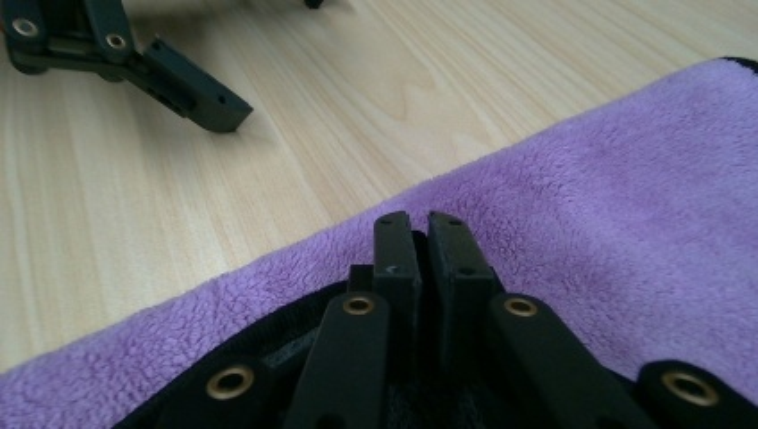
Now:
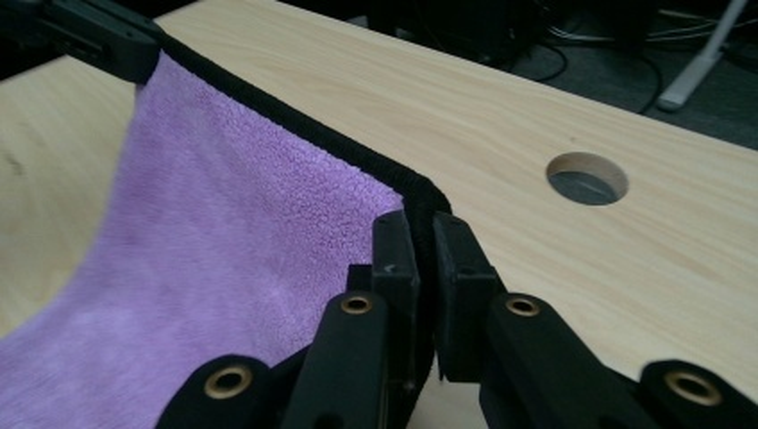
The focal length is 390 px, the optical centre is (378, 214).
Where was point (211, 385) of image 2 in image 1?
on the gripper
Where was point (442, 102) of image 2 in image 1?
out of view
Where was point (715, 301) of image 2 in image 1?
out of view
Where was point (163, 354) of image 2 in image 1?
[683, 250]
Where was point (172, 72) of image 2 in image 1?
out of view
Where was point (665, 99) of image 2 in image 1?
out of view
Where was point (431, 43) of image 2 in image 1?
out of view
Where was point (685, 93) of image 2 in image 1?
out of view
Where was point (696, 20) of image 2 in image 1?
out of view
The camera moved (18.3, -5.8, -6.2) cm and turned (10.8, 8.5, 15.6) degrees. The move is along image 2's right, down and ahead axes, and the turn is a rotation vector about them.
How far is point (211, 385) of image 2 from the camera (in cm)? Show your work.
Match in image 1: it moves with the camera, so can't triangulate
Depth by eye ≈ 5.3 cm
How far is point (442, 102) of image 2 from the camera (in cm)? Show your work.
Match in image 1: out of view, so can't triangulate
Depth by eye ≈ 32.4 cm
